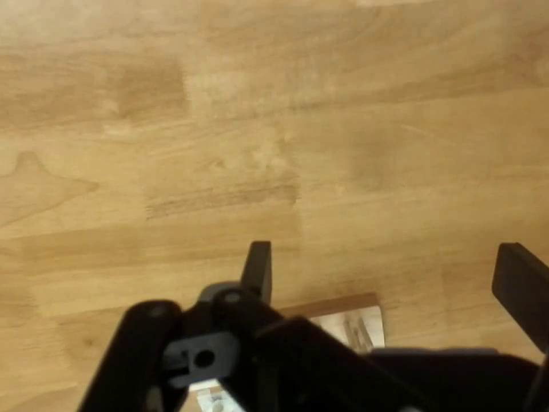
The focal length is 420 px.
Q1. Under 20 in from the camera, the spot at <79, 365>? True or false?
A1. true

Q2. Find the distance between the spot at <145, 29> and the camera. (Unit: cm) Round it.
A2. 33 cm

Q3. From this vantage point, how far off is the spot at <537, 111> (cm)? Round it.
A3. 35 cm

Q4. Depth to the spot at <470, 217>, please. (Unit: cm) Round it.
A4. 38 cm

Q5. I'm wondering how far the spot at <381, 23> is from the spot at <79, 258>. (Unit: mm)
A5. 325 mm

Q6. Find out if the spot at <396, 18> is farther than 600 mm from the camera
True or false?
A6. false

